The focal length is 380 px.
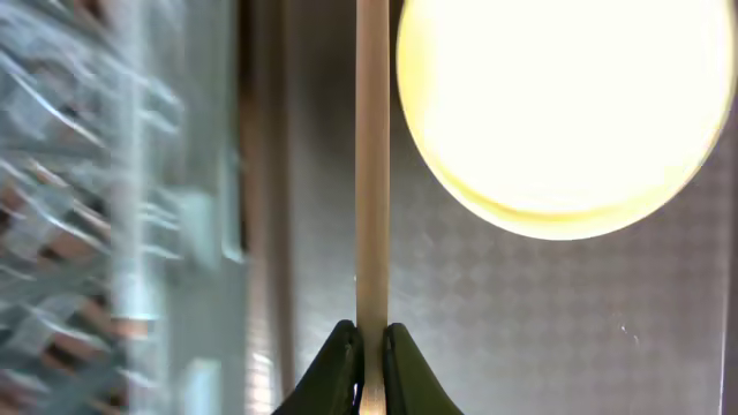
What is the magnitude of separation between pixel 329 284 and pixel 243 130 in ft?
0.312

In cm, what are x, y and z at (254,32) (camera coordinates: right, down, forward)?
(-6.2, -9.2, 19.5)

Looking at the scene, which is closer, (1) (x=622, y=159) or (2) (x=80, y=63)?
(2) (x=80, y=63)

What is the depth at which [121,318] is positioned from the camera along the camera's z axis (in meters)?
0.199

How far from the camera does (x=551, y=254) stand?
8.78 inches

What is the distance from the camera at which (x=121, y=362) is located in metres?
0.202

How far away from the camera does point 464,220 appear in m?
0.217

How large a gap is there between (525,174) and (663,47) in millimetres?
105

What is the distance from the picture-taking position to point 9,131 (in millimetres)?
185

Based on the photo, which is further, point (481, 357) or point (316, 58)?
point (481, 357)

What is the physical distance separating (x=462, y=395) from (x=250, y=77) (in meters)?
0.219

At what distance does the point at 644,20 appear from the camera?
20.5 cm

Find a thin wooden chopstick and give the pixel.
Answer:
(371, 173)

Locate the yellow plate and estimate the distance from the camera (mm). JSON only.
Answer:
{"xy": [566, 104], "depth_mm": 208}

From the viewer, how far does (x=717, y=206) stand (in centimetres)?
22.9

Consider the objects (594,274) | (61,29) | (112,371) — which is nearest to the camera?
(61,29)

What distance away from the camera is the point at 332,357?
0.072 metres

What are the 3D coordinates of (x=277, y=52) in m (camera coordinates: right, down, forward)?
(-0.050, -0.083, 0.199)

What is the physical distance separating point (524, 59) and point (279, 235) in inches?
6.51
